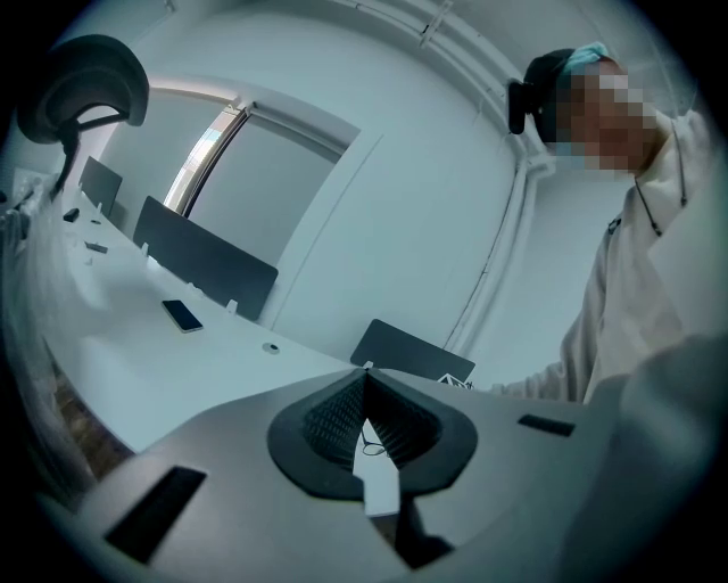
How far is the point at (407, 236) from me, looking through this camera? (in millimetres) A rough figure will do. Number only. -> 855
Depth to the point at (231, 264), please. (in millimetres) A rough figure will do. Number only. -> 566
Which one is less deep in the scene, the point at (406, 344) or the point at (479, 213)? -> point at (406, 344)
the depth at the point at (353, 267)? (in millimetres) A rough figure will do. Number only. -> 799
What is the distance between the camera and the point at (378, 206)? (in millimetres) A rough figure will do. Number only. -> 790
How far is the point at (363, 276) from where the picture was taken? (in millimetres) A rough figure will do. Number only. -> 820
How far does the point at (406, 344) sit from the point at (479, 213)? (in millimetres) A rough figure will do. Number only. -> 973
